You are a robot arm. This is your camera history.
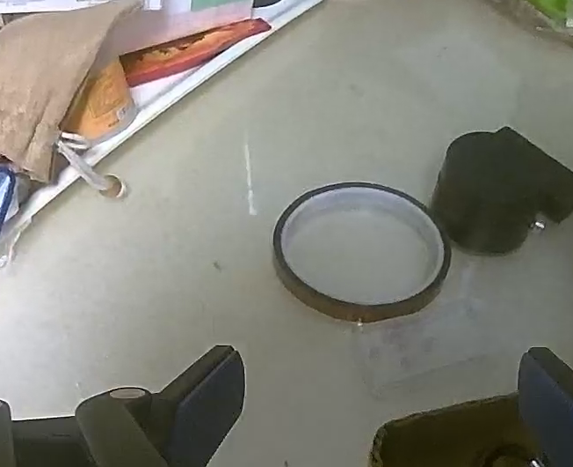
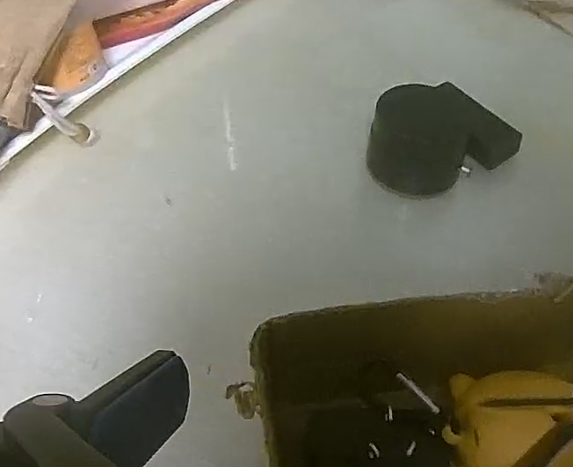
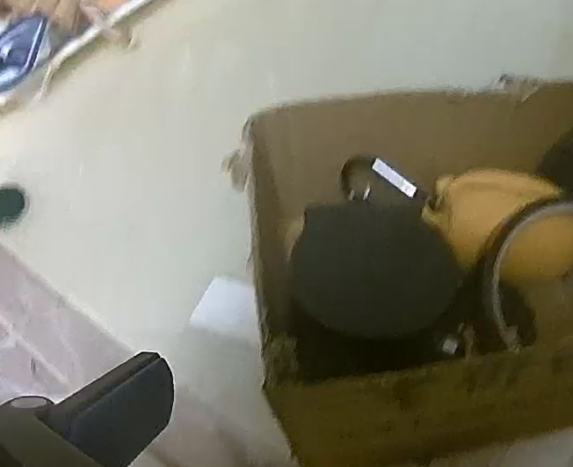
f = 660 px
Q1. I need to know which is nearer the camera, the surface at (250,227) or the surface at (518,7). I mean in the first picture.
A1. the surface at (250,227)

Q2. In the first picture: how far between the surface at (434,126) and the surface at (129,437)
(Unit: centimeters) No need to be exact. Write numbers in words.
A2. thirty-six centimetres

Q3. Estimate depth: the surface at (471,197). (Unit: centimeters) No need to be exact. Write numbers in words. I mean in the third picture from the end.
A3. thirty-two centimetres

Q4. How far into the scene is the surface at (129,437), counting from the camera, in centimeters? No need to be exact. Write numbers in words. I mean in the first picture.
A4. nine centimetres

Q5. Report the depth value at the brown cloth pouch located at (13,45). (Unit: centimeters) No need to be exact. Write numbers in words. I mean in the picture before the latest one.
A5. thirty-four centimetres

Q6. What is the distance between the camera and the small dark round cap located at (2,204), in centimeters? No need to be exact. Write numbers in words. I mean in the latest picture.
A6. thirty-six centimetres

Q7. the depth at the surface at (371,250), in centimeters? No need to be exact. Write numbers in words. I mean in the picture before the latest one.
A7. thirty-five centimetres

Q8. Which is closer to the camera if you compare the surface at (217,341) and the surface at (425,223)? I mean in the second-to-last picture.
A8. the surface at (217,341)

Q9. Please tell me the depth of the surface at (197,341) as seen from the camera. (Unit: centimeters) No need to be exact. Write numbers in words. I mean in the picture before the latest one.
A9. thirty-one centimetres

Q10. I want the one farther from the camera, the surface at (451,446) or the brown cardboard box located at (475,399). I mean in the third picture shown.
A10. the surface at (451,446)

